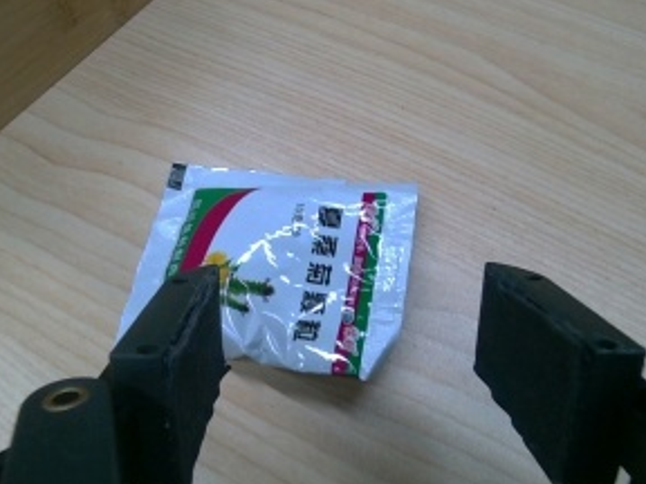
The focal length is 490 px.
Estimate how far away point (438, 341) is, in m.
0.14
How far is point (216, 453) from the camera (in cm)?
12.7
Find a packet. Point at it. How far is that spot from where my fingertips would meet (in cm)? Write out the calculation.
Where the fingertips would meet: at (347, 292), depth ≈ 11.2 cm
Packet: at (303, 238), depth ≈ 14.4 cm
Ahead = object depth - fingertip depth = 14.4 - 11.2 = 3.2 cm
Right of the fingertips ≈ -1.0 cm
Down from the fingertips ≈ -1.4 cm
Total distance = sqrt(ahead^2 + right^2 + down^2) = sqrt(3.2^2 + (-1.0)^2 + (-1.4)^2) = 3.6 cm
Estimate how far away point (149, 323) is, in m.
0.08
